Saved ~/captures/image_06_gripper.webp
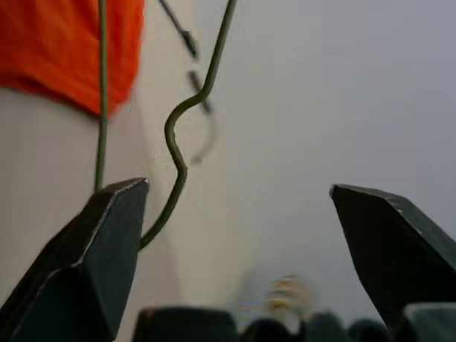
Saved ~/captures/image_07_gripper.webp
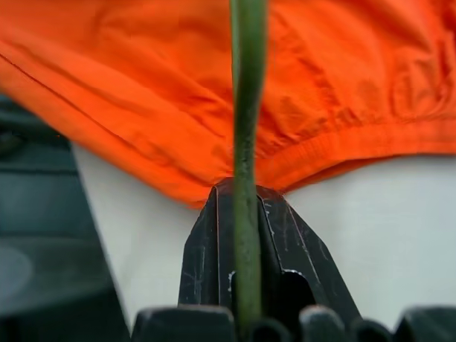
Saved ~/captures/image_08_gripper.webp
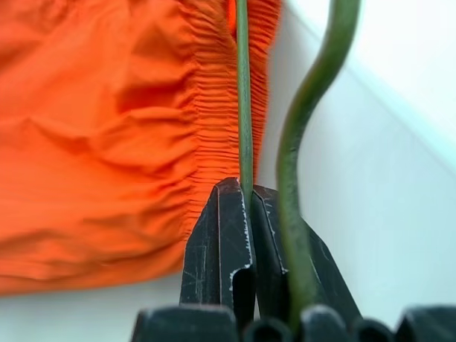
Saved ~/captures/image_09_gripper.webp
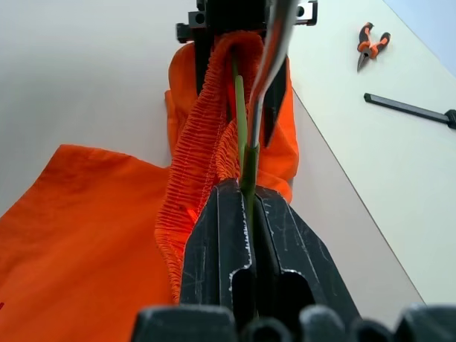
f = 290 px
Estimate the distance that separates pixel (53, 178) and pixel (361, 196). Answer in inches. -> 12.4 inches
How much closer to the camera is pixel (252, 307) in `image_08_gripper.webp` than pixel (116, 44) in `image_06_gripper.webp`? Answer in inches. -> 11.6 inches
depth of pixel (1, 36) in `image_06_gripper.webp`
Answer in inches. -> 8.6 inches
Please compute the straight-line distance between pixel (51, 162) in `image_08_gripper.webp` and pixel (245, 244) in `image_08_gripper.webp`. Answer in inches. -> 5.7 inches
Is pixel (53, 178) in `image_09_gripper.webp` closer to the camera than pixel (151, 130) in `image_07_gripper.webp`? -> No
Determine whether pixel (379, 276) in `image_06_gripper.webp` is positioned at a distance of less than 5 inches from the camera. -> Yes
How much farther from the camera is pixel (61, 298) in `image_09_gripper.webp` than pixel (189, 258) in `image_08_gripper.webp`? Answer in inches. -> 5.8 inches
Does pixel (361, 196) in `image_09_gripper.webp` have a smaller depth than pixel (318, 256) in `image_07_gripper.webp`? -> No
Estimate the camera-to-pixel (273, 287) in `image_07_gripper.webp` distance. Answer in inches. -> 2.4 inches
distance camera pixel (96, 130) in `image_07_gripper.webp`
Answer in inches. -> 6.9 inches
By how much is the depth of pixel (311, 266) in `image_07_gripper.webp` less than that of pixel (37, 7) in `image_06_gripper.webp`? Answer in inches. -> 7.0 inches
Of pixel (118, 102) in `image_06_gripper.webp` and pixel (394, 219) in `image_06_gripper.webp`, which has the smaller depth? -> Pixel (394, 219) in `image_06_gripper.webp`
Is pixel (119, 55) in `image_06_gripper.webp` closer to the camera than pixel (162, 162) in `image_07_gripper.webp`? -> No
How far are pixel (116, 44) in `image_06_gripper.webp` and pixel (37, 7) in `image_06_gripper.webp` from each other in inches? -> 4.9 inches
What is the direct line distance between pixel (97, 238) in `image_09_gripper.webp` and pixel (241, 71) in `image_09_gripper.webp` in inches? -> 7.0 inches
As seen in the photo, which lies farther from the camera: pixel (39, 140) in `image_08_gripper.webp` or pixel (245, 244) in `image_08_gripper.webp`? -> Pixel (39, 140) in `image_08_gripper.webp`
